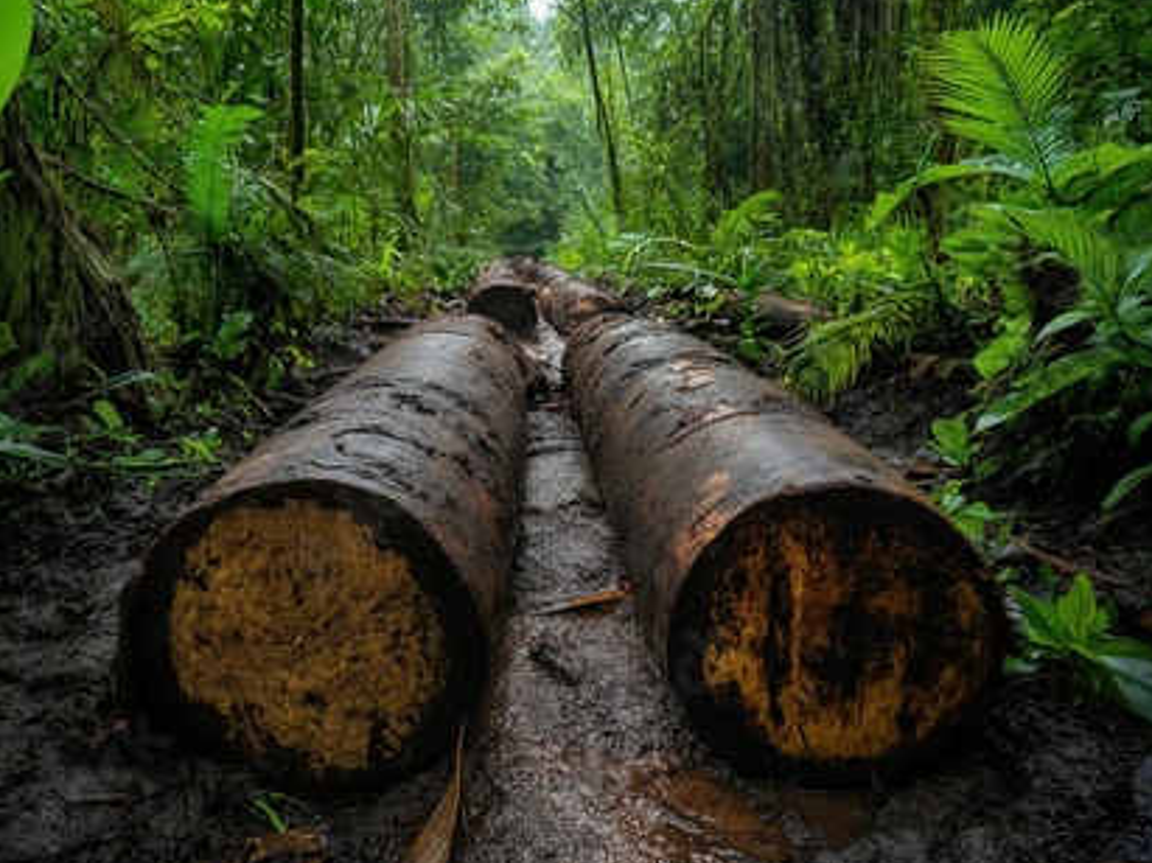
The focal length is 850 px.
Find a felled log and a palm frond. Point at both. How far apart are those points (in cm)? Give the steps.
Felled log: pixel (346, 570), depth ~ 158.5 cm
Palm frond: pixel (1007, 96), depth ~ 232.6 cm
Difference in the image plane ~ 204.8 cm
Depth difference = 232.6 - 158.5 = 74.1 cm
Straight-line distance = sqrt(difference in the image plane**2 + depth difference**2) = sqrt(204.8**2 + 74.1**2) = 217.8 cm
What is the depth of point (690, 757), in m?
1.638
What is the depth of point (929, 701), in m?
1.532
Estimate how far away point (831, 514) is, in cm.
150.4
